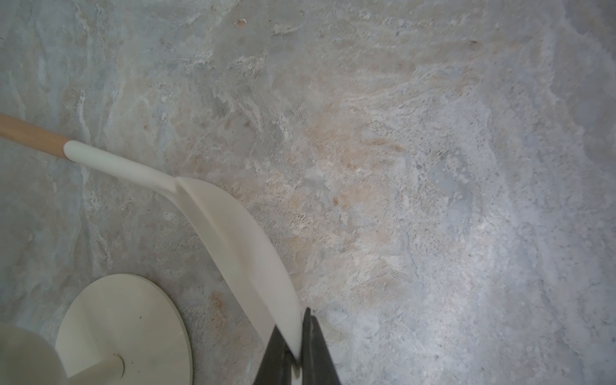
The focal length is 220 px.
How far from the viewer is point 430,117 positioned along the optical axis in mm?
144

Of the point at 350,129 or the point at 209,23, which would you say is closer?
the point at 350,129

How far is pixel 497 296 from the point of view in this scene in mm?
127

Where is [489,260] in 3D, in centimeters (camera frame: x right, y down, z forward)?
(11.5, 3.3, 13.0)

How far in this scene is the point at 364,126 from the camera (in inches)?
5.98

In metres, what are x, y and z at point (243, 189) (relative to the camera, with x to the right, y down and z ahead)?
(-0.043, -0.008, 0.165)

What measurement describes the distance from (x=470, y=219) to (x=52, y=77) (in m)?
0.385

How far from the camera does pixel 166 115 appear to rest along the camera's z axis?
185 mm

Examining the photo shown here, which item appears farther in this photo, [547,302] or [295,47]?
[295,47]

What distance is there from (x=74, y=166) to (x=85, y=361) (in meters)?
0.159

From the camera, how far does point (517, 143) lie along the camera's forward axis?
13.2 centimetres

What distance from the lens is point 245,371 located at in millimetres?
152

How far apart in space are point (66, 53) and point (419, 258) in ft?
1.189

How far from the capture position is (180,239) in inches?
6.74

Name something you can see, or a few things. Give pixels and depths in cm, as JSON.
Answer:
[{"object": "kitchen utensil rack", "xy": [126, 317], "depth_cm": 17.3}, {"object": "tabletop", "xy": [433, 166], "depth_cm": 14.1}]

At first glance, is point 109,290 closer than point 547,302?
No

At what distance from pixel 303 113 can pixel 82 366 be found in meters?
0.261

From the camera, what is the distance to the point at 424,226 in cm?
13.8
